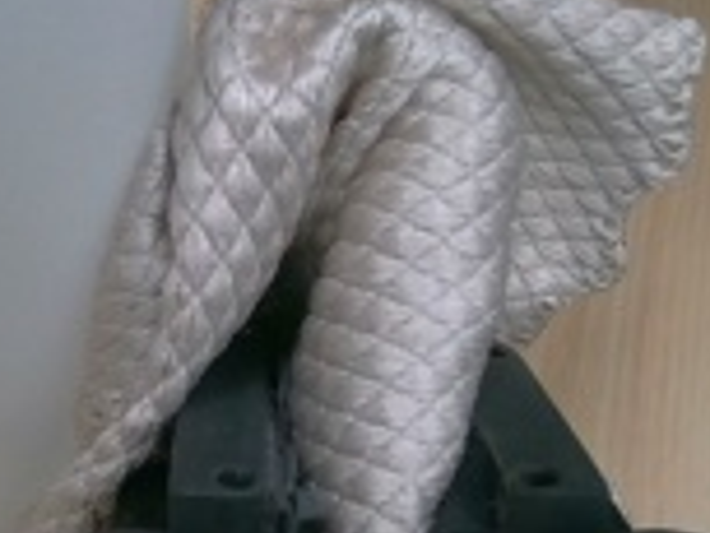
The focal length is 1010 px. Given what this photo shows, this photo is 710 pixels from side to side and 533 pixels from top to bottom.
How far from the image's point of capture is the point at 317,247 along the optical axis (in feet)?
0.304

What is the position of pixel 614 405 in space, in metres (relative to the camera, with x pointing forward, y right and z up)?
(0.180, 0.045, -0.025)

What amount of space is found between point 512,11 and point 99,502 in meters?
0.057

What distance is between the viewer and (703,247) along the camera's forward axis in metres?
0.202

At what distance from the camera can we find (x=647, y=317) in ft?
0.628

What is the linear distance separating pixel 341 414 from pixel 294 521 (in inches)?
0.40

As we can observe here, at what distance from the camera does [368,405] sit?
8.4cm

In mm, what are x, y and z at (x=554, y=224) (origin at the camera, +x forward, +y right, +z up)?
(108, 20, 4)

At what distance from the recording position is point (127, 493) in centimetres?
8.8

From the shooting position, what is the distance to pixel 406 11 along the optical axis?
89 millimetres

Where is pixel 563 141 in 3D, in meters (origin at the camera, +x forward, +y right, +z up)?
(0.100, 0.019, 0.012)

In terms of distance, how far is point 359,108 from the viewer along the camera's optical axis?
0.089 meters

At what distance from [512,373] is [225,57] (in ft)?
0.128

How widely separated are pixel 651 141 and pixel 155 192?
4.7 cm

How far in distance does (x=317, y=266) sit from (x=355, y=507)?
0.075ft

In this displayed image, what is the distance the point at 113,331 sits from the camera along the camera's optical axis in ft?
0.284

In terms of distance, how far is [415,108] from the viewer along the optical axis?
3.51 inches
